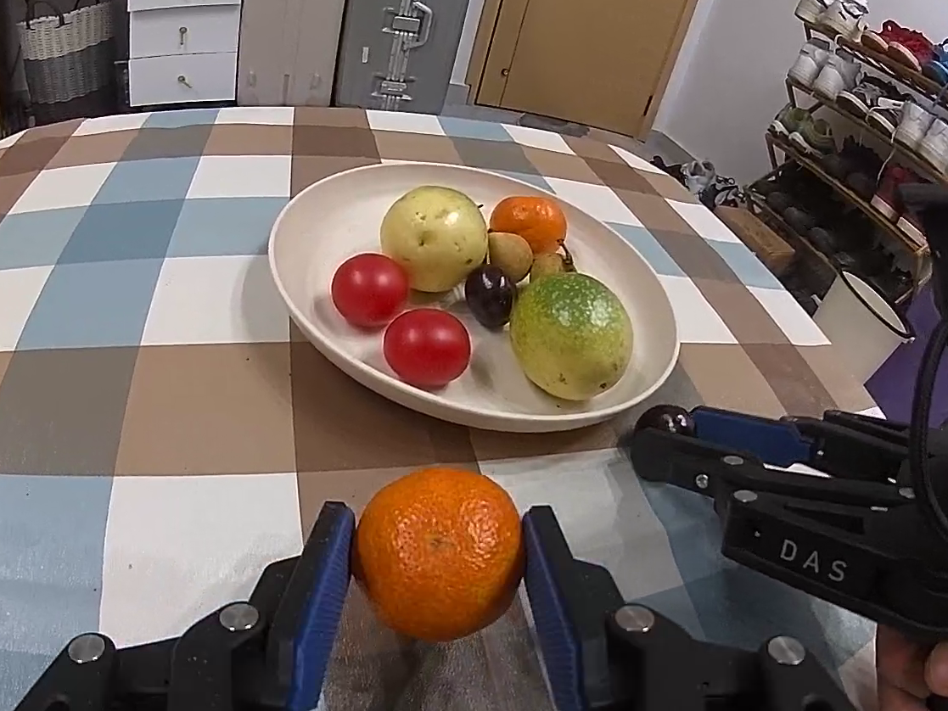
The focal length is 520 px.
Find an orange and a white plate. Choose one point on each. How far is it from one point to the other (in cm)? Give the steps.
Orange: pixel (439, 538), depth: about 10.6 cm
White plate: pixel (330, 224), depth: about 26.1 cm
Gap in the image plane: about 12.8 cm
Depth gap = 26.1 - 10.6 = 15.5 cm
Straight-line distance = sqrt(gap in the image plane^2 + depth gap^2) = sqrt(12.8^2 + 15.5^2) = 20.1 cm
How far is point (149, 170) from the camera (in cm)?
29.5
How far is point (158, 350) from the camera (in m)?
0.195
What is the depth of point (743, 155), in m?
1.700
